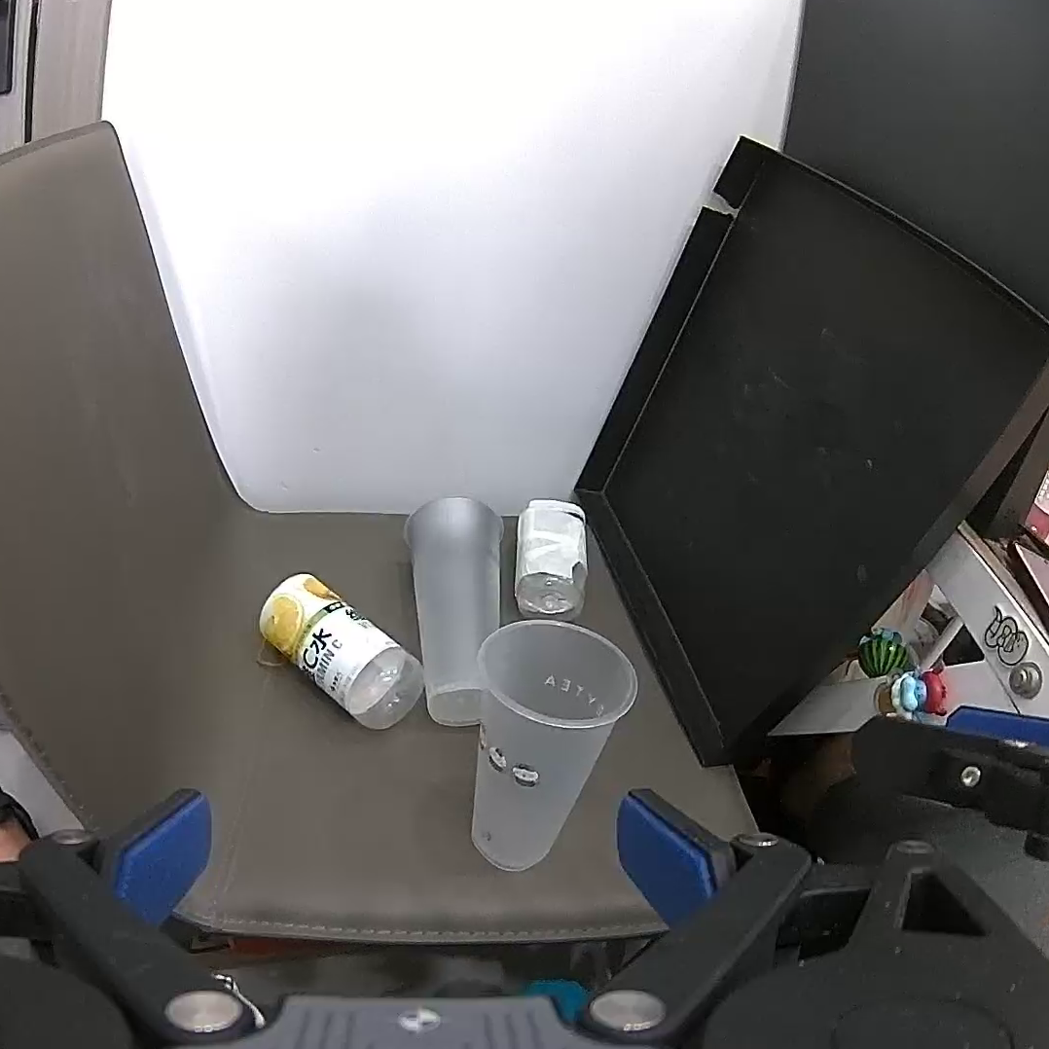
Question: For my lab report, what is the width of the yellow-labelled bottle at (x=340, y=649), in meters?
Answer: 0.059 meters.

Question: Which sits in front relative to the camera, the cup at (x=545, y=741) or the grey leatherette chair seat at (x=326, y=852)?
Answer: The cup.

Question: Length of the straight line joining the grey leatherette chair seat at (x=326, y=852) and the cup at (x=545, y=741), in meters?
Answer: 0.175 meters.

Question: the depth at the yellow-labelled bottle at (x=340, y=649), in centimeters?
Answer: 49.8 centimeters.

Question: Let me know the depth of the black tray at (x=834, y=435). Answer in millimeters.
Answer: 442 millimeters.

